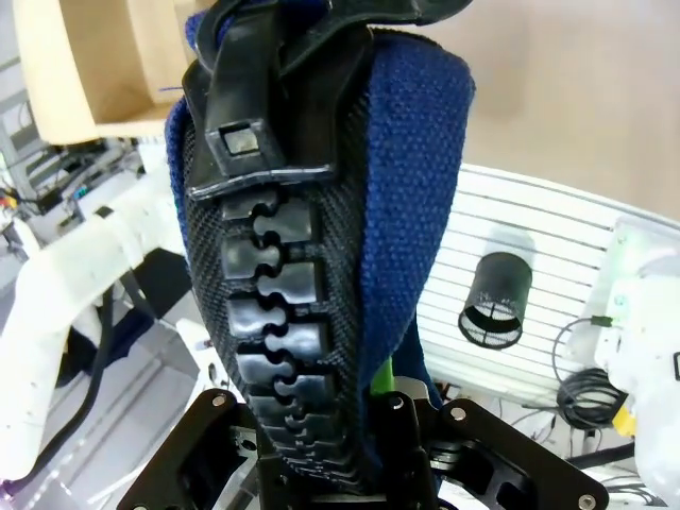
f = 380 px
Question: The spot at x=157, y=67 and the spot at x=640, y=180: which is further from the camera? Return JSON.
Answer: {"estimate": "spot at x=157, y=67"}

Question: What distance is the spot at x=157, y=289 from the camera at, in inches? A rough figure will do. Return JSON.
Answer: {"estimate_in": 77}

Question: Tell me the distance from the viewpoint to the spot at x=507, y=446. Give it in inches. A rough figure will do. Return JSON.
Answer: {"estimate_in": 3}

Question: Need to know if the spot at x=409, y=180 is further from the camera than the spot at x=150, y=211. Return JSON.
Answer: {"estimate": false}

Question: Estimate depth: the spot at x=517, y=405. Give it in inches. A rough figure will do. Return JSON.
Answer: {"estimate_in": 25}

